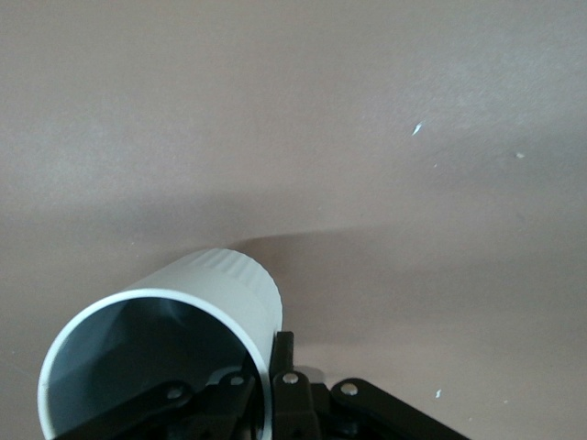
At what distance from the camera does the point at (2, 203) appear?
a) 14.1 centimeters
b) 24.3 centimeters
b) 24.3 centimeters

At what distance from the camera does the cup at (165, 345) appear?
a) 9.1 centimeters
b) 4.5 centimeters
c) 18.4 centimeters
c) 18.4 centimeters

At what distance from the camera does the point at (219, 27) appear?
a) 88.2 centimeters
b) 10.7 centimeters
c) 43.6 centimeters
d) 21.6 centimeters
d) 21.6 centimeters

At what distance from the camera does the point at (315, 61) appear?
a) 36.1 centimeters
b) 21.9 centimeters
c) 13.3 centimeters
b) 21.9 centimeters

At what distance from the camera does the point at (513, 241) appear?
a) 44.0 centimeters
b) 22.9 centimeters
b) 22.9 centimeters

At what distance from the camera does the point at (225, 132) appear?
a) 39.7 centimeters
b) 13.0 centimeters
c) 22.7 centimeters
c) 22.7 centimeters

